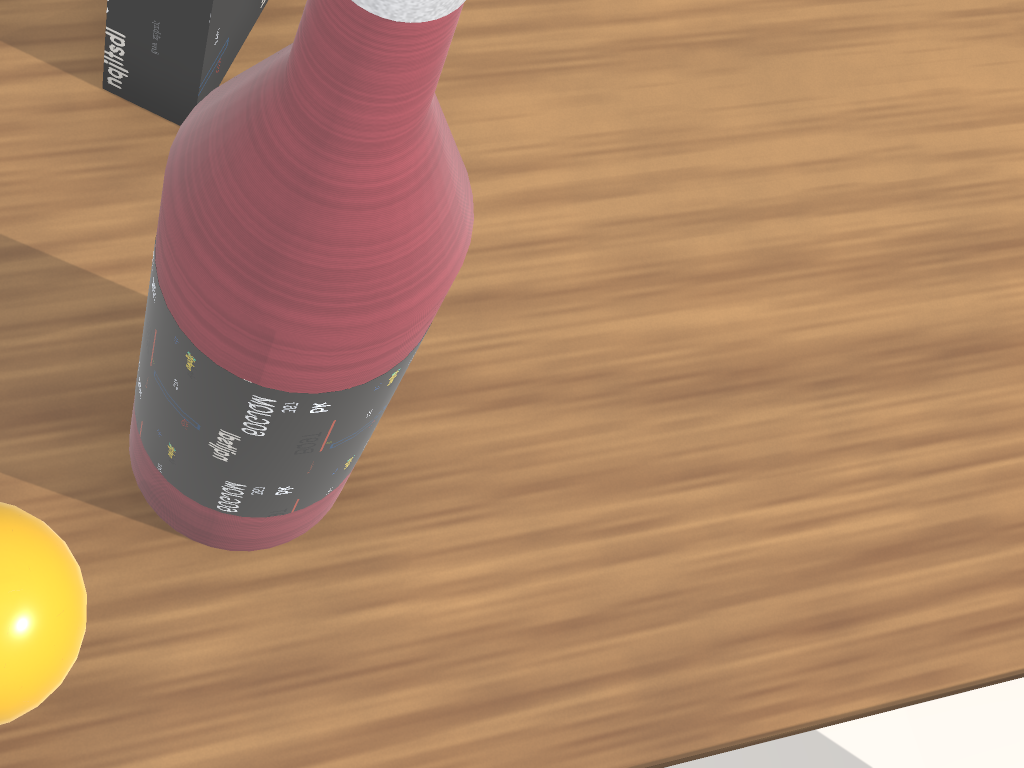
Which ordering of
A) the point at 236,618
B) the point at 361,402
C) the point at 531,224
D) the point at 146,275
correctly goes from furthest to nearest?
the point at 531,224 → the point at 146,275 → the point at 236,618 → the point at 361,402

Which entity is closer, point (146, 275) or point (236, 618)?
point (236, 618)

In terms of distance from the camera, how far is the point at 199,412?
17.51 inches

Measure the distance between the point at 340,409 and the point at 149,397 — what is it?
2.95 inches

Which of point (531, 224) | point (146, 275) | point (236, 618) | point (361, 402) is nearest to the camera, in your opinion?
point (361, 402)

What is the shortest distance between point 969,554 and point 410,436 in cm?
22.1

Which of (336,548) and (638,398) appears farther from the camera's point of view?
(638,398)

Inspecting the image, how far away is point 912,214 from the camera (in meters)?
0.674

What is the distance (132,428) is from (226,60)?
15.3 centimetres

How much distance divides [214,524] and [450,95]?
20.8 cm

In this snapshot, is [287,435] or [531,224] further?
[531,224]

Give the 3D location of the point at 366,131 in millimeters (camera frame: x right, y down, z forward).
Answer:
(-30, -53, 337)

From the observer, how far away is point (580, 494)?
0.589 meters

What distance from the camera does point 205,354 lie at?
411 millimetres

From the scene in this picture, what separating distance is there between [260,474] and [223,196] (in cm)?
12.8

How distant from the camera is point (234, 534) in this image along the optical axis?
530mm

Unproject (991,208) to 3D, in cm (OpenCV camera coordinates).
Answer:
(20.3, -7.4, 68.6)

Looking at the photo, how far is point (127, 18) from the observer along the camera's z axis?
55.2 cm

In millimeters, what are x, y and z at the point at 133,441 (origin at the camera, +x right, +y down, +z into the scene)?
(-124, 19, 532)

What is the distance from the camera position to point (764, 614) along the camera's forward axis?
1.936 feet

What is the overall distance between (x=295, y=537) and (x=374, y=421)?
9.6 centimetres

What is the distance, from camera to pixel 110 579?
0.534 m

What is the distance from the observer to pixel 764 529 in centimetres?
60.3
